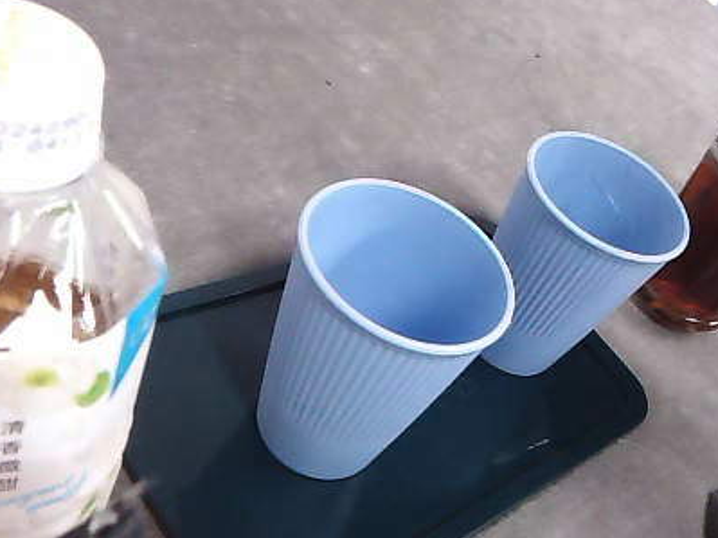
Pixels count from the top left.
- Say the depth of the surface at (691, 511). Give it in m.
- Roughly 0.399 metres from the viewpoint.
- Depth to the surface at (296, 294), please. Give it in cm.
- Estimated at 28.9 centimetres.
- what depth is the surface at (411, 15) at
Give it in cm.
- Close to 64.9 centimetres.
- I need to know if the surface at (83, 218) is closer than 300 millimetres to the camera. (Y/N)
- Y.
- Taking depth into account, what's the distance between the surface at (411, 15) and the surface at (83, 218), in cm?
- Around 53.3 centimetres, point to point.
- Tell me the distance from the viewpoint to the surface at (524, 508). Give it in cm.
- Close to 36.8 centimetres.
